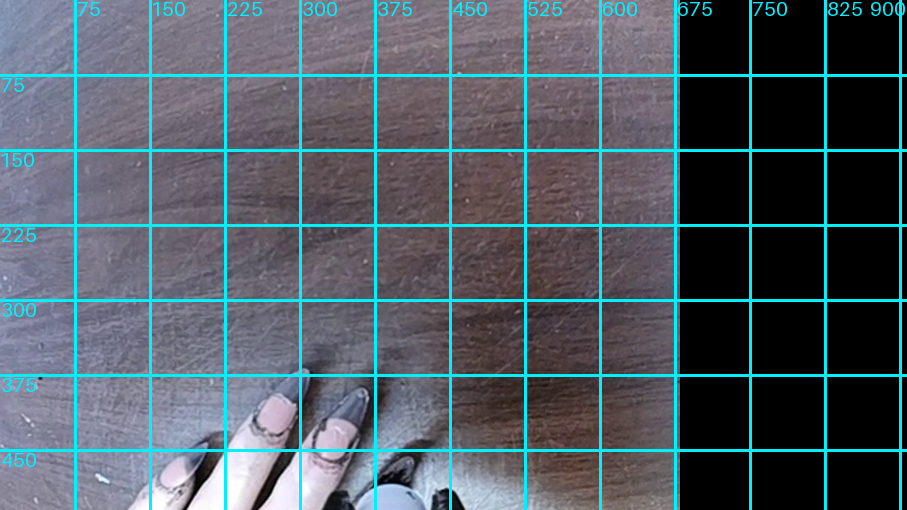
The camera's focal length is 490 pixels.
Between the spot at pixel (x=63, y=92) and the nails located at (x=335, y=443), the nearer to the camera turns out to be the nails located at (x=335, y=443).
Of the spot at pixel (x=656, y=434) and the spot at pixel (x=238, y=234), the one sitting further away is the spot at pixel (x=238, y=234).
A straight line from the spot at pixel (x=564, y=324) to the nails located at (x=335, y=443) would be 6.6 cm long.
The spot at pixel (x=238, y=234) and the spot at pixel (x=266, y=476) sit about 7.5 cm from each other.
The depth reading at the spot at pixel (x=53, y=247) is 19.2 cm.
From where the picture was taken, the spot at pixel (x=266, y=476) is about 13.1 cm away.
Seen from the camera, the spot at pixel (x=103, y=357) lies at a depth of 17.8 cm.
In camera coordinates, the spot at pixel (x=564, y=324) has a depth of 11.4 cm.
